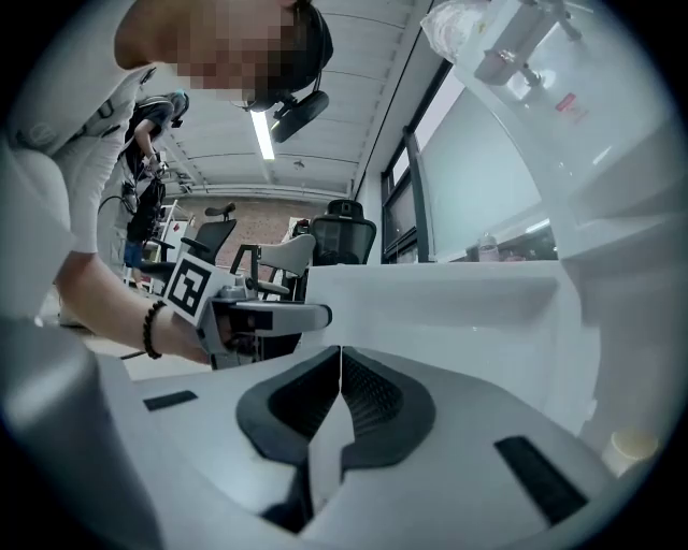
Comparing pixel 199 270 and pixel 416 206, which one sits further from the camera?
pixel 416 206

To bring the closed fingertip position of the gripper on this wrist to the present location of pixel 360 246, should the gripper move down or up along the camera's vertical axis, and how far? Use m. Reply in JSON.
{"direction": "up", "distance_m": 0.222}

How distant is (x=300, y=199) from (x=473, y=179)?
336.9 cm

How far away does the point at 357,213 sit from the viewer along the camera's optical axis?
4.069 feet

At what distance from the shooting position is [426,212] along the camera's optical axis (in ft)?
4.48

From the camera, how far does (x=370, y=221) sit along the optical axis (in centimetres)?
123.5

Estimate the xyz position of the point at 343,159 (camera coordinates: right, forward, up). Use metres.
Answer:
(0.044, 2.741, 2.055)

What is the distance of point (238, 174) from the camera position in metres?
3.10

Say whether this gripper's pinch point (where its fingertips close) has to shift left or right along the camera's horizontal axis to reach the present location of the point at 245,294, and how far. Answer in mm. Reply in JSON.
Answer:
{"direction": "left", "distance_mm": 114}

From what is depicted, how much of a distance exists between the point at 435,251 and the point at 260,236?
129.58 inches

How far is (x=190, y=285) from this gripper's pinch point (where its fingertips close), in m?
0.15

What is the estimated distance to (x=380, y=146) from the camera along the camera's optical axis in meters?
2.13

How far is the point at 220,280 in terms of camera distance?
156mm

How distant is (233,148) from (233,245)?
200.0 cm

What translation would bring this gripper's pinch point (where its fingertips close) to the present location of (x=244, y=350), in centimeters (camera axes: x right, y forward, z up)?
(-10.3, 5.1, -4.1)

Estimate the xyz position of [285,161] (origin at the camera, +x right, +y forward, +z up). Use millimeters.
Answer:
(-1117, 2825, 2134)

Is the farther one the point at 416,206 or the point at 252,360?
the point at 416,206

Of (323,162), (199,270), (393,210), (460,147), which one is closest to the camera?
(199,270)

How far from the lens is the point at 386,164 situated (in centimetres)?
242.6

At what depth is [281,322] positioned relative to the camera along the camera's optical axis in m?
0.15

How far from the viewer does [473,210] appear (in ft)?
2.86

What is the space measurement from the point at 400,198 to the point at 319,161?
1.82 meters

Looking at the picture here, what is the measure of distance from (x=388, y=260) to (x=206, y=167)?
14.427 feet

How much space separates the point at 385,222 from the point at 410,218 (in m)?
0.59

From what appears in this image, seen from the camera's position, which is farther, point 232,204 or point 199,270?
point 232,204

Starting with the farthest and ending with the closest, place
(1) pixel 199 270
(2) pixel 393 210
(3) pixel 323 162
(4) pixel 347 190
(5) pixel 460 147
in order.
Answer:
(4) pixel 347 190, (3) pixel 323 162, (2) pixel 393 210, (5) pixel 460 147, (1) pixel 199 270

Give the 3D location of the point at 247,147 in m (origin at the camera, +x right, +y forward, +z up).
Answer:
(-1.772, 2.412, 2.288)
